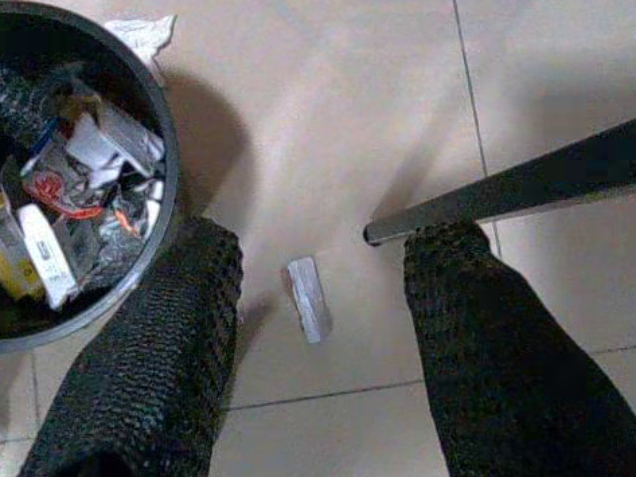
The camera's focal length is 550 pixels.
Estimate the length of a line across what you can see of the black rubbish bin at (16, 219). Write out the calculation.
Real size: about 25.0 cm
Edges: (16, 2), (16, 348)
Size in the image = 348 - 2 = 346 px
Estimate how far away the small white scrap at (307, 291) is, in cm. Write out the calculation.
Real size: about 9.5 cm
Edges: (297, 259), (322, 340)
Size in the image = sqrt((322 - 297)^2 + (340 - 259)^2) = 85 px
Depth = focal length * real size / size in the image = 550 * 9.5 / 85 = 61.5 cm
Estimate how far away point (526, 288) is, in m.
0.077
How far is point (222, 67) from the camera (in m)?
0.637
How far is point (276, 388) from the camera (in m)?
0.593
